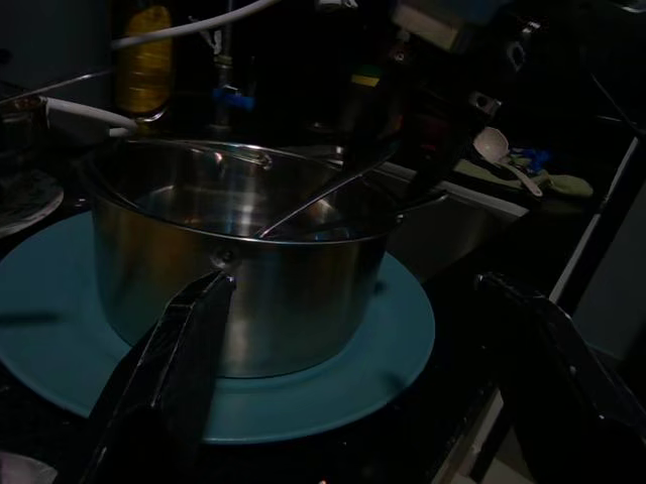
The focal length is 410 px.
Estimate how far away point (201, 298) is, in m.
0.09
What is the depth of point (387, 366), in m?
0.19
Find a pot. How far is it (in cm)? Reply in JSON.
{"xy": [180, 209], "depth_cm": 24.0}
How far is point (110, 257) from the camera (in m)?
0.17
